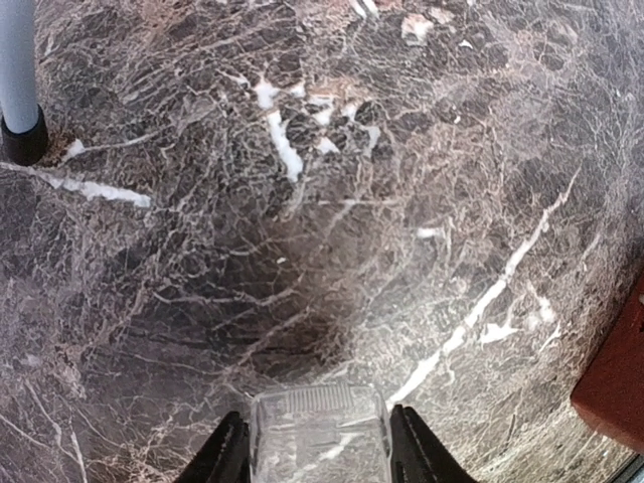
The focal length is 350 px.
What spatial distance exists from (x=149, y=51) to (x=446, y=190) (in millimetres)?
127

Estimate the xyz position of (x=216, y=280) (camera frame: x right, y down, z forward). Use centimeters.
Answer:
(-3.5, 1.3, 12.0)

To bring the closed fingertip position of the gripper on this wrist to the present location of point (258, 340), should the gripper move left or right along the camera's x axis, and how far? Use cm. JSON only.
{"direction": "left", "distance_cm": 2.3}

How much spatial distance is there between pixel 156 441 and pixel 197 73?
6.04 inches

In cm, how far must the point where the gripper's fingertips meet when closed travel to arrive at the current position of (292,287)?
5.0

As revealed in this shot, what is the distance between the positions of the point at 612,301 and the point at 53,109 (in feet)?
0.932

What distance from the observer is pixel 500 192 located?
4.90 inches

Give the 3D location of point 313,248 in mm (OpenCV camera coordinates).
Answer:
(0, 2, 121)

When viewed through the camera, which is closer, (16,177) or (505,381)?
(16,177)

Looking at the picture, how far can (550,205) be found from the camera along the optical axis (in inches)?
4.99

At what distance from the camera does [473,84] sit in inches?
4.70

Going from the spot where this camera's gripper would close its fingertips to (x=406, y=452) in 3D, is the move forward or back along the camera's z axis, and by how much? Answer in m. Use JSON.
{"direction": "back", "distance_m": 0.022}

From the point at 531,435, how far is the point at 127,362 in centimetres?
20.1

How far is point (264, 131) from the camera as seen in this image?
11.6 cm

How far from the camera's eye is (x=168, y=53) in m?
0.110

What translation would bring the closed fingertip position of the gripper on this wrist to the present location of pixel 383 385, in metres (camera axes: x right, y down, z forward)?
(0.026, 0.003, 0.036)

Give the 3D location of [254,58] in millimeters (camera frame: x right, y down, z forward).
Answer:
(-22, -67, 113)

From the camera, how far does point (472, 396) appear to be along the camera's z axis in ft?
0.436

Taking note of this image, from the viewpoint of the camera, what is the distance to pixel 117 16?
106mm

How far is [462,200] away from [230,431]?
11.1cm

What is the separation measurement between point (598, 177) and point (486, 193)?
2.87 inches

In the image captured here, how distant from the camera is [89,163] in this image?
112 mm

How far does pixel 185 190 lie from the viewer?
11.6cm
